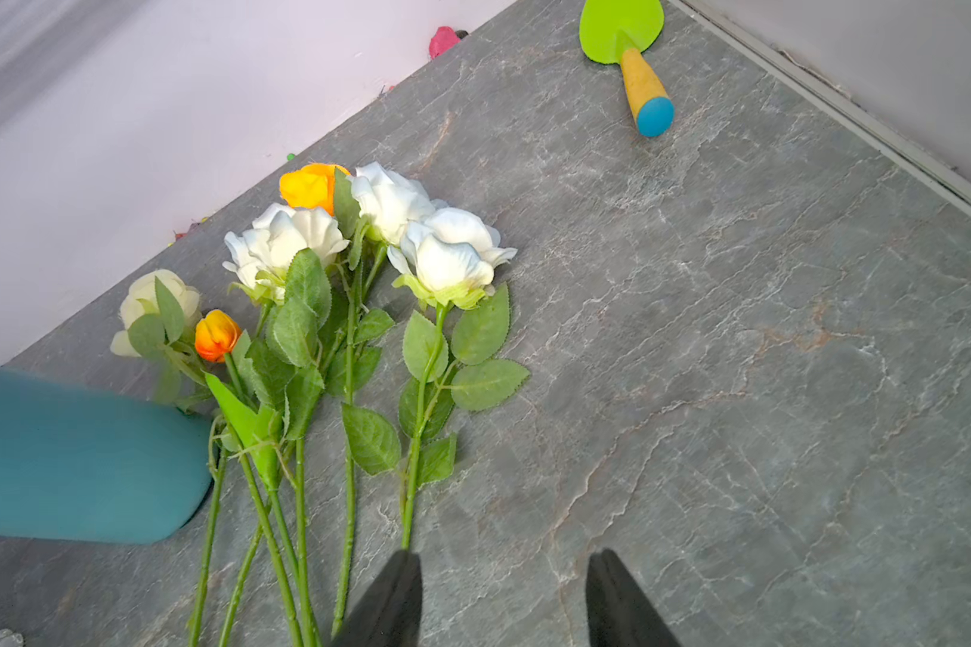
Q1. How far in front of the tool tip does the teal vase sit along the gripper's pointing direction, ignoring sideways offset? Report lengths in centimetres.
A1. about 12 centimeters

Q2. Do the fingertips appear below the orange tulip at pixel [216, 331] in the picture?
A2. yes

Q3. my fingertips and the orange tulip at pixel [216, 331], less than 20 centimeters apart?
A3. no

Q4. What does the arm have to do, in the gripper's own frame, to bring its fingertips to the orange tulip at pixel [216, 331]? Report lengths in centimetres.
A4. 24 centimeters left; 5 centimeters down; 24 centimeters forward

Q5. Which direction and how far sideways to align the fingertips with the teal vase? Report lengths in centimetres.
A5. 27 centimeters left

